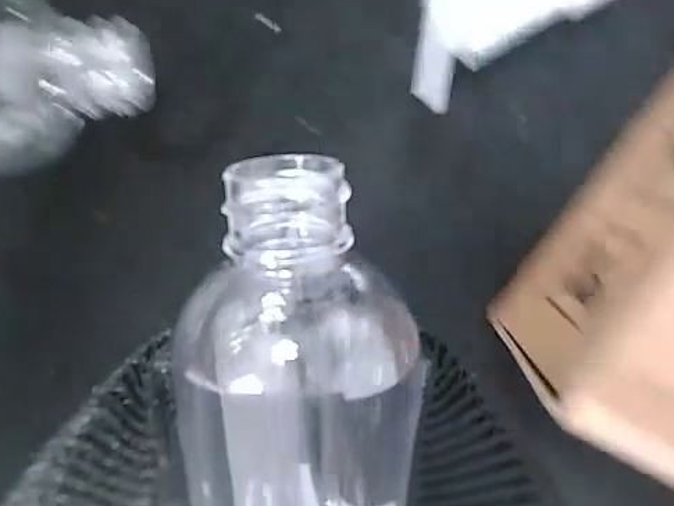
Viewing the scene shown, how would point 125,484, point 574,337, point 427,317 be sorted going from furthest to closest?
point 427,317 > point 574,337 > point 125,484

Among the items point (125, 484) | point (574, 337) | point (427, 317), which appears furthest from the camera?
point (427, 317)

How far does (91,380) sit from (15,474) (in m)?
0.043

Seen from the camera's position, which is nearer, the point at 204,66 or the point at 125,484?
the point at 125,484

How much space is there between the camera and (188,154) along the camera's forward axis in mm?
164

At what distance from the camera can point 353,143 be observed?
16.3cm

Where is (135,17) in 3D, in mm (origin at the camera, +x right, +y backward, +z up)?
(-49, -153, 57)

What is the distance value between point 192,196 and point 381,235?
52 millimetres

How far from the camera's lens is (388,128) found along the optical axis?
0.162m

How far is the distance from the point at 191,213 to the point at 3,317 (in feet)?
0.208

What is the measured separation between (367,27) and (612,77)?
0.202 ft

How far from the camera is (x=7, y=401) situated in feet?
0.603

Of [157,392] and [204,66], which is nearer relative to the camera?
[157,392]

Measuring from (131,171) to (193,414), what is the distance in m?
0.081

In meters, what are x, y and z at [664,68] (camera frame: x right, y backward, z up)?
(0.080, -0.160, 0.045)

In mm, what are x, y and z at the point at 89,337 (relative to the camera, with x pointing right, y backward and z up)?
(-71, -178, -24)

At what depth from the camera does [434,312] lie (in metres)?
0.178

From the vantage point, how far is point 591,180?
0.552ft

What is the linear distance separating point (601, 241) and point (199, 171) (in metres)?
0.100

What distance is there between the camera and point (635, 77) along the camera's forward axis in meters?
0.161

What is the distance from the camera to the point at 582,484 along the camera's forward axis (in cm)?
19.8

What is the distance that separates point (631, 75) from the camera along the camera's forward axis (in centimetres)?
16.1

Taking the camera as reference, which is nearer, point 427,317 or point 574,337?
point 574,337
